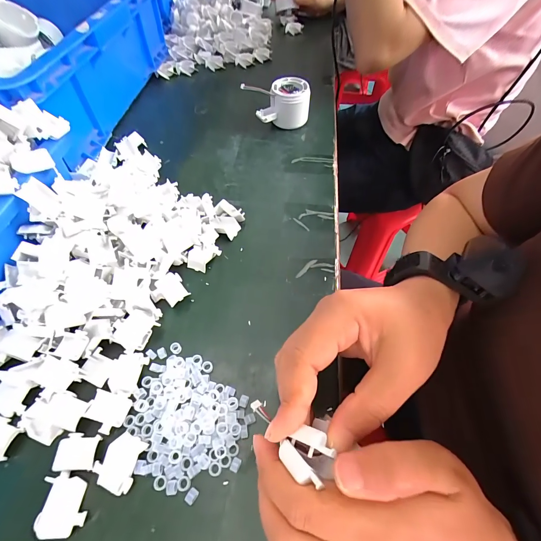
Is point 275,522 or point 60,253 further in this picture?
point 60,253

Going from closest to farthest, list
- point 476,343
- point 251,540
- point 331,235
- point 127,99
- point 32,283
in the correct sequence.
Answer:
point 251,540 → point 476,343 → point 32,283 → point 331,235 → point 127,99

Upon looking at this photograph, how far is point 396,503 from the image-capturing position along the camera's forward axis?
0.427ft

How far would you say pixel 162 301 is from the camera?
0.284m

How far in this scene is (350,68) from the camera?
1.404 metres

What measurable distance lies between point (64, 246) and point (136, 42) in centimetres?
41.6

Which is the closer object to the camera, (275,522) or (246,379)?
(275,522)

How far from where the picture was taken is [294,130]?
454 millimetres

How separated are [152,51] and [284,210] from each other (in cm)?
42.3

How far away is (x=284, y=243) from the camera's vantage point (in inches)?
12.87

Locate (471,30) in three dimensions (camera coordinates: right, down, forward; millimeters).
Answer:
(303, -362, 441)

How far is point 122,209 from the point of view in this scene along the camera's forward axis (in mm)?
291

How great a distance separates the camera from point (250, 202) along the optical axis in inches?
14.40

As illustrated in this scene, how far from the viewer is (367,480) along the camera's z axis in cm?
13.3

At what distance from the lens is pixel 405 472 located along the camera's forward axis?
132mm

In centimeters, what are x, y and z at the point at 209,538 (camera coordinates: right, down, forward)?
(-4.0, 17.4, 19.0)

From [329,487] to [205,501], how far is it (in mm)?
107

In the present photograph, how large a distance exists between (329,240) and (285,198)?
0.083 meters

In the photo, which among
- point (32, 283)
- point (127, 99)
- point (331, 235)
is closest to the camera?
point (32, 283)

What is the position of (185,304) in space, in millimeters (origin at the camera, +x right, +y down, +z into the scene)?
(-83, 33, 286)

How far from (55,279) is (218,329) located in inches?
5.74

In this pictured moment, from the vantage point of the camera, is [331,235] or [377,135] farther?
[377,135]

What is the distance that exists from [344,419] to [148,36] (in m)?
0.643
